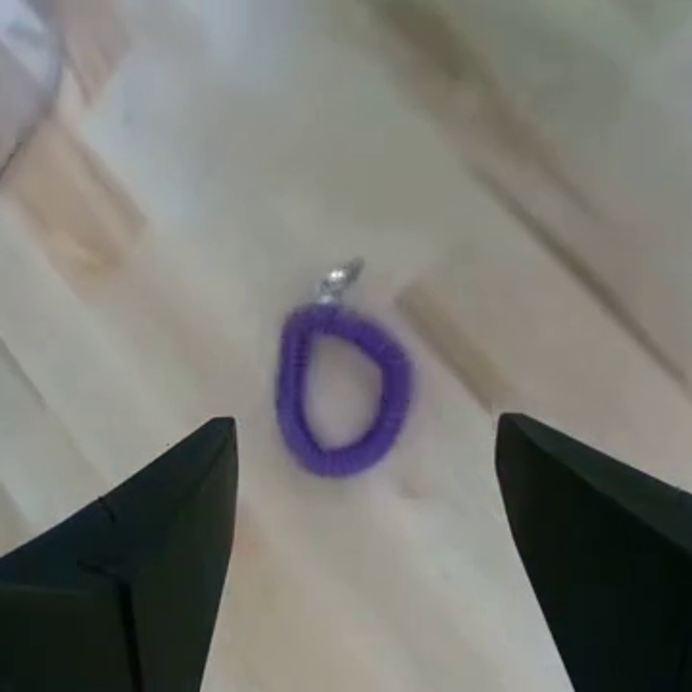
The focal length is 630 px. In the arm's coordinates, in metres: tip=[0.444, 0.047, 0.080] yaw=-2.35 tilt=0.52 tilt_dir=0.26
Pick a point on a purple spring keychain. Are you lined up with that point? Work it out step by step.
Purple spring keychain: at (320, 318)
Spot straight below the gripper: (480, 379)
Offset right in the image ≈ -0.049 m
Offset up in the image ≈ 0.016 m
Image right, in the arm's axes = (cos(yaw), sin(yaw)) = (cos(-2.35), sin(-2.35)) = (-0.703, -0.711)
Image up, in the arm's axes = (-sin(yaw), cos(yaw)) = (0.711, -0.703)
Move = offset right * image right + offset up * image up = -0.049 * (-0.703, -0.711) + 0.016 * (0.711, -0.703) = (0.046, 0.024) m
Goal = tip + move = (0.444, 0.047) + (0.046, 0.024) = (0.490, 0.071) m
Distance to move = sqrt(0.046^2 + 0.024^2) = 0.052 m
Lined up (within 0.02 m)? 0.052 >= 0.02, so no
